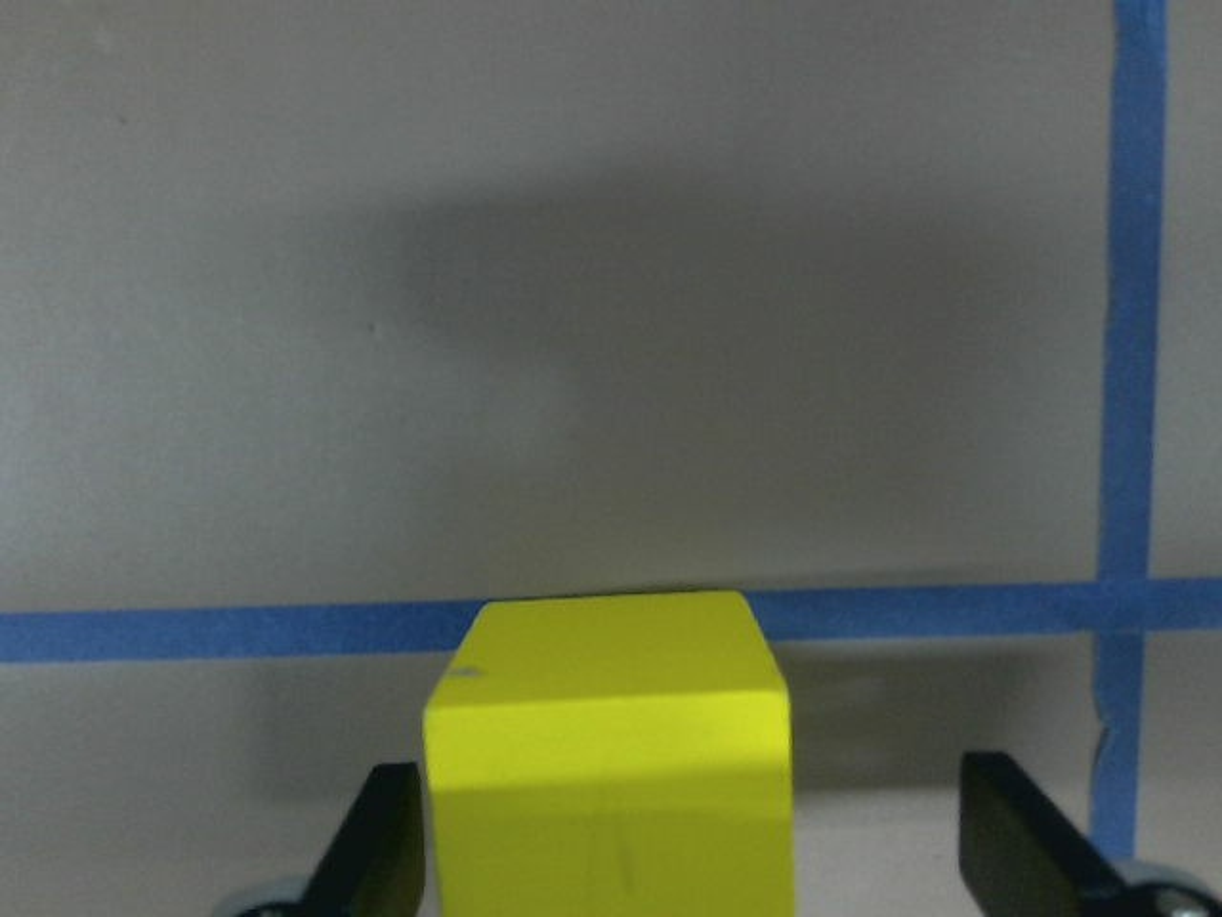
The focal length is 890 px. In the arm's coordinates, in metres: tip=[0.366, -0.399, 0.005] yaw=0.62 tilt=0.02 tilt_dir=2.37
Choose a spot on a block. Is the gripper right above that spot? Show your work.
Block: at (608, 734)
Where the gripper would land: (685, 779)
Offset right in the picture ≈ -0.013 m
Offset up in the picture ≈ 0.025 m
Picture right, in the arm's axes = (cos(yaw), sin(yaw)) = (cos(0.62), sin(0.62)) = (0.814, 0.581)
Picture up, in the arm's axes = (-sin(yaw), cos(yaw)) = (-0.581, 0.814)
Move = offset right × picture right + offset up × picture up = -0.013 × (0.814, 0.581) + 0.025 × (-0.581, 0.814) = (-0.025, 0.013) m
New position = tip + move = (0.366, -0.399) + (-0.025, 0.013) = (0.341, -0.386) m
Distance to move = √((-0.025)² + 0.013²) = 0.028 m
Lined up (within 0.02 m)? 0.028 ≥ 0.02, so no
